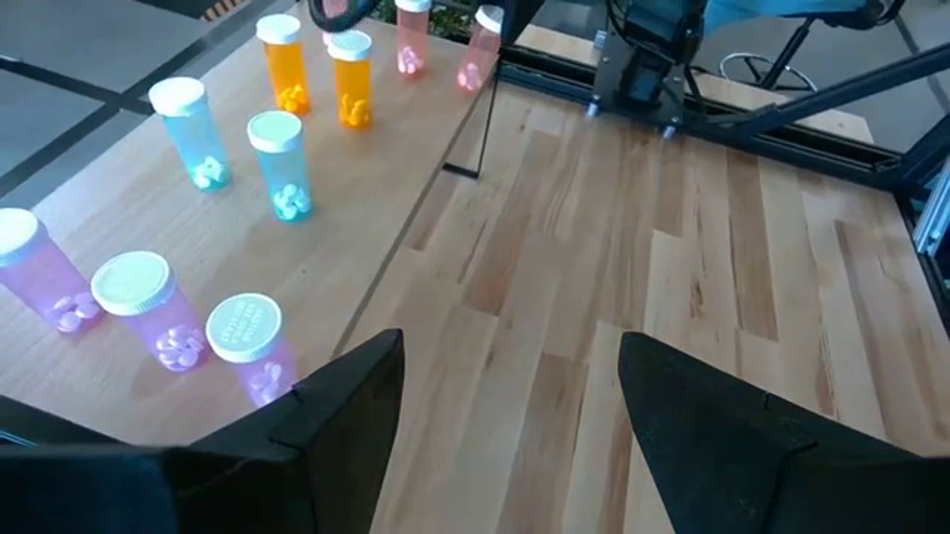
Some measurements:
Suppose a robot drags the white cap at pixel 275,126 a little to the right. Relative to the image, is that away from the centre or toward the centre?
toward the centre
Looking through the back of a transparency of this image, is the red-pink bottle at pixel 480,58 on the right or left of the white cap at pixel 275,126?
left
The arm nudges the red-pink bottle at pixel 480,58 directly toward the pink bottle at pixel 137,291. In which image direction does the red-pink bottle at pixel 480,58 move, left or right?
left
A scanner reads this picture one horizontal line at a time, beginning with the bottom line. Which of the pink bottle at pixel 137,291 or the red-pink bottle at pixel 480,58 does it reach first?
the pink bottle
